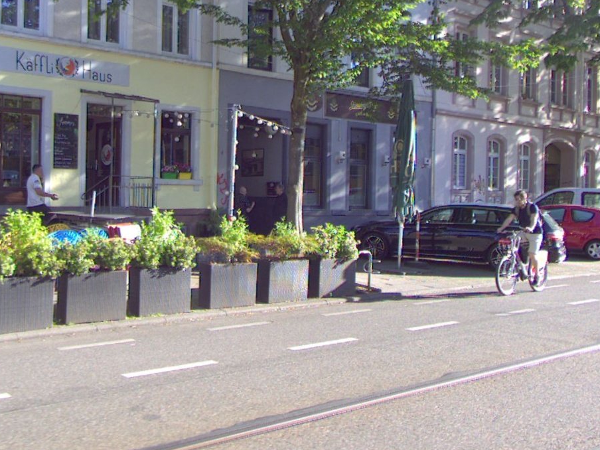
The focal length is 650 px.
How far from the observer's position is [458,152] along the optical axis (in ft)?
85.1

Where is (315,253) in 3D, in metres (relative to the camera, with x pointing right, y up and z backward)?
(0.22, -0.43, -10.73)

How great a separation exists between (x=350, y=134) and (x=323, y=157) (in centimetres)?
156

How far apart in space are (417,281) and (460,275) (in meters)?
1.76

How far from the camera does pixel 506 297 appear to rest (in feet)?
36.2

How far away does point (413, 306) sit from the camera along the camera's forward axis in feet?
31.6

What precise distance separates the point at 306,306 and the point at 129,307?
98.6 inches

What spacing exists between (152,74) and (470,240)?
8483 mm

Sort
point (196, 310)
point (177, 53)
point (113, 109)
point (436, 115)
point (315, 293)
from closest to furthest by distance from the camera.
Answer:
point (196, 310), point (315, 293), point (113, 109), point (177, 53), point (436, 115)

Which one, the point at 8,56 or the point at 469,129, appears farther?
the point at 469,129

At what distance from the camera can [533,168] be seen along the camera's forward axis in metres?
29.3

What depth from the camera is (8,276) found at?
6.94 meters

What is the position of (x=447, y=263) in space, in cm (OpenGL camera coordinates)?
(326, -84, -1590)

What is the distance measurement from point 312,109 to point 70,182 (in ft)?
27.0

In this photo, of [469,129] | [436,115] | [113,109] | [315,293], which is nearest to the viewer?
[315,293]

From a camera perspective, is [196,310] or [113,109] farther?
[113,109]

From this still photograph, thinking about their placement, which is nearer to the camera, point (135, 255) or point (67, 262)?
point (67, 262)

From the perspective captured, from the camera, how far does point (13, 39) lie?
1322 cm

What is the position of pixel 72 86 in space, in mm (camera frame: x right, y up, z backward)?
(-5190, 3050, -14254)

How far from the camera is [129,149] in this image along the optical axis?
50.8 ft

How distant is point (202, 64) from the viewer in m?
16.9

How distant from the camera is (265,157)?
1959cm

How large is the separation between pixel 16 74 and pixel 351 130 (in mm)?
11212
